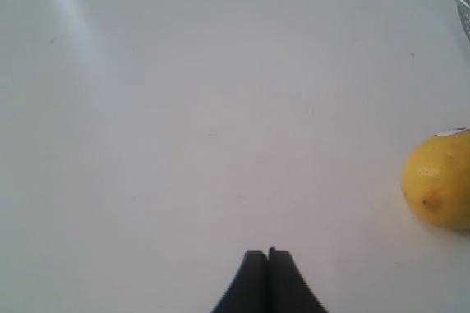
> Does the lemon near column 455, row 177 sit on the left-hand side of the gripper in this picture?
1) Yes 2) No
2)
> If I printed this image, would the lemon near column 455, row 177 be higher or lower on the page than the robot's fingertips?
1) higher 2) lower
1)
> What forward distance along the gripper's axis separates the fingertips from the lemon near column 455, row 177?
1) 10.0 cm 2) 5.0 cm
1)
